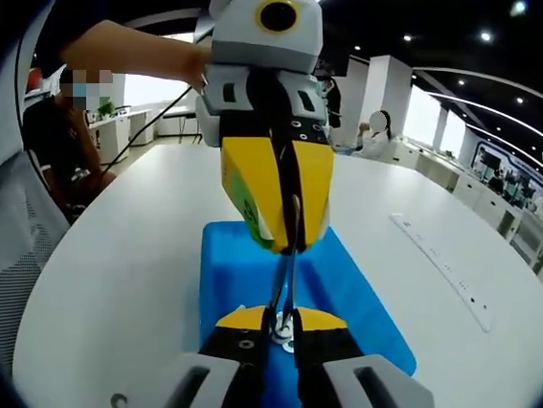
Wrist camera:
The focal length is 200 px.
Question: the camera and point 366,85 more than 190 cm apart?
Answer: Yes

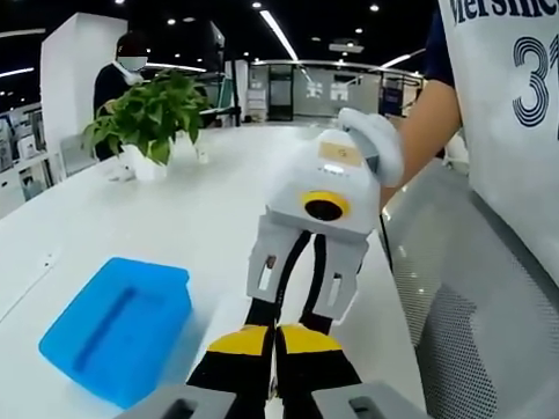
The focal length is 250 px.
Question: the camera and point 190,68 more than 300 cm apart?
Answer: Yes

